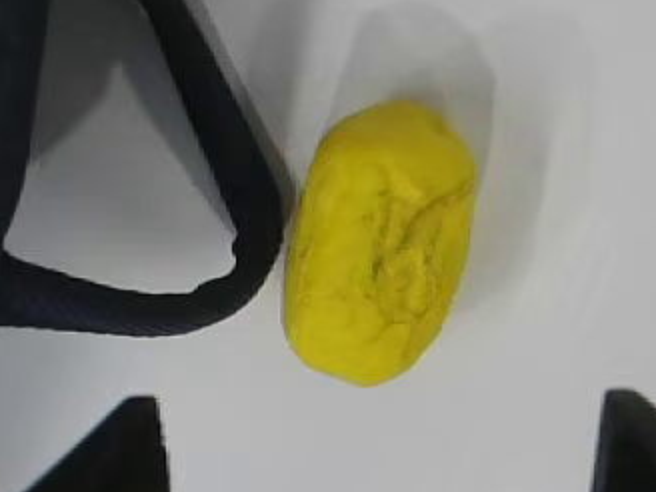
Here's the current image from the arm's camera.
From the viewpoint of this photo, pixel (345, 85) is 26.7cm away.
From the viewpoint of this photo, pixel (15, 127) is 19.5cm away.
From the viewpoint of this photo, pixel (169, 367) is 30.3cm away.
From the viewpoint of this photo, pixel (7, 431) is 32.5cm away.
